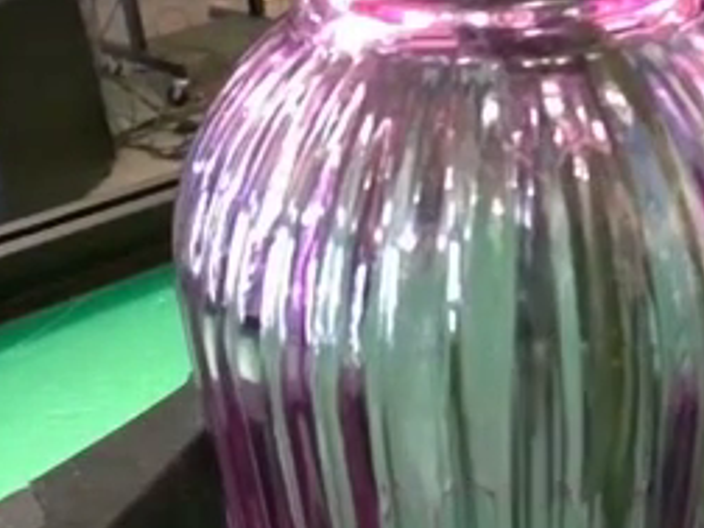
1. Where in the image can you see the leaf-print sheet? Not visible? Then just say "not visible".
not visible
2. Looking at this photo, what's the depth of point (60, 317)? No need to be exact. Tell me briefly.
Approximately 26cm.
